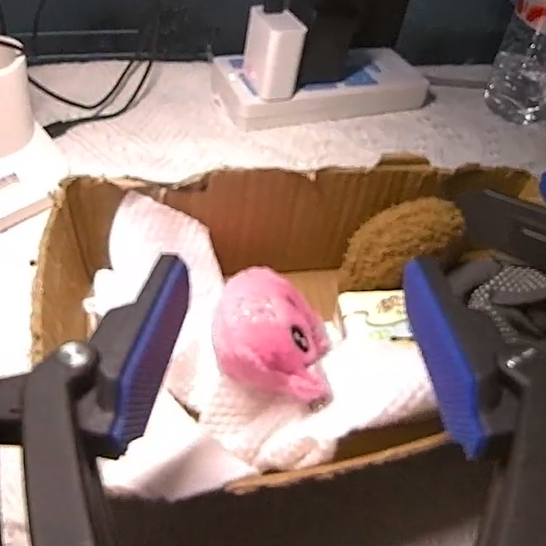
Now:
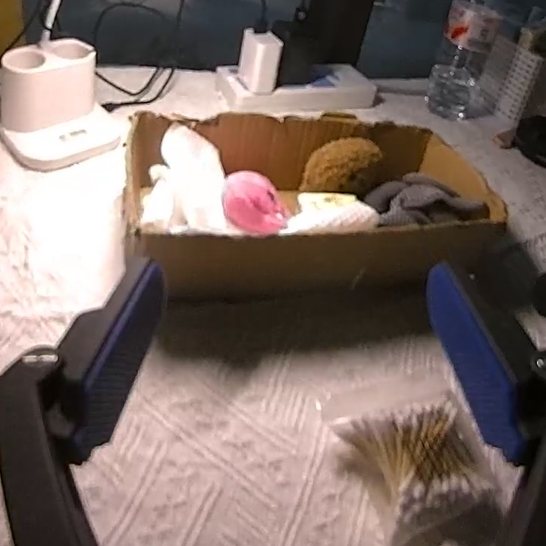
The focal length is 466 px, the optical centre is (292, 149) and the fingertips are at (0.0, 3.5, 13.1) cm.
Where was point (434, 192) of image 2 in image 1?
[541, 285]
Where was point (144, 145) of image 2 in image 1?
[80, 236]
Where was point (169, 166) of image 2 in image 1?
[120, 273]
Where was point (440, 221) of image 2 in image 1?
[544, 323]
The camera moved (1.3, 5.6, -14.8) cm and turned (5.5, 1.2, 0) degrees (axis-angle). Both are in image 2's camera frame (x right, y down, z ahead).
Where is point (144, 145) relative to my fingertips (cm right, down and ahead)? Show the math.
Match in image 1: (80, 236)
Lens distortion: significant, but it mostly cancels in the depth
With the camera's turn undone = (80, 236) rotated by (-5.5, -1.2, 0) degrees = (63, 284)
Shift in y = 284 - 145 = 139 px
Pixels from centre = 284 - 149 = 135 px
Depth = (focal length * move down - pixels from centre * move ahead) / shift = (466 * 5.6 - 135 * (-14.8)) / 139 = (2609.6 - (-1998)) / 139 = 4607.6 / 139 = 33.1 cm
Right of the camera ~ -10.9 cm
Down from the camera ~ -0.3 cm
From the fingertips = (right, down, depth) - fingertips = (-10.9, -0.3, 33.1) - (0.0, 3.5, 13.1) = (-10.9, -3.8, 20.0) cm
Would the fingertips close on that exact spot? no
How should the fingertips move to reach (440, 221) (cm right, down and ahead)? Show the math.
Match in image 1: (544, 323)
Lens distortion: too large to triangulate
Estimated depth ~ 35.2 cm
Right of the camera ~ 11.8 cm
Down from the camera ~ 5.7 cm
From the fingertips = (right, down, depth) - fingertips = (11.8, 5.7, 35.2) - (0.0, 3.5, 13.1) = (11.8, 2.2, 22.1) cm
Would the fingertips close on that exact spot? no
